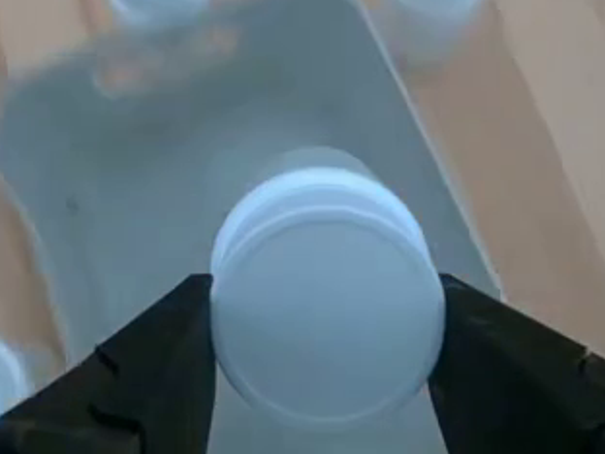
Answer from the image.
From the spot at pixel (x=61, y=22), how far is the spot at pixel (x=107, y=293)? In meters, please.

0.133 m.

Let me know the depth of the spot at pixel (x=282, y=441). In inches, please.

10.2 in.

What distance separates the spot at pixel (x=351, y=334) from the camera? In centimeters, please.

9.6 cm.

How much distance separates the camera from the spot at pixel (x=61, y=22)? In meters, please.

0.288 m.

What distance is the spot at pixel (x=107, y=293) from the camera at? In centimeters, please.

26.6 cm.

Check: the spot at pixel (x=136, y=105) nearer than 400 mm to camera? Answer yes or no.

Yes.

